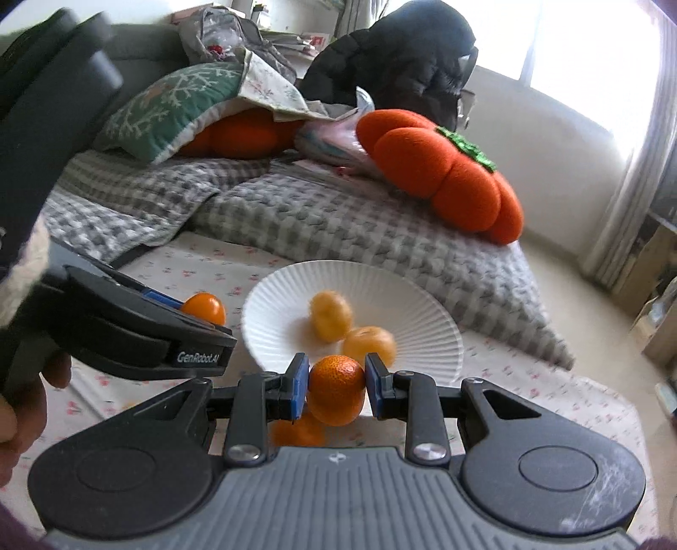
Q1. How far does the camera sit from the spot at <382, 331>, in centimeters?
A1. 27.8 cm

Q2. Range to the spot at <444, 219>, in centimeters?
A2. 48.5 cm

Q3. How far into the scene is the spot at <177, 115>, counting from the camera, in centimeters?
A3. 44.0 cm

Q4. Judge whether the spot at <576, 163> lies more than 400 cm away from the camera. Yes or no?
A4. no

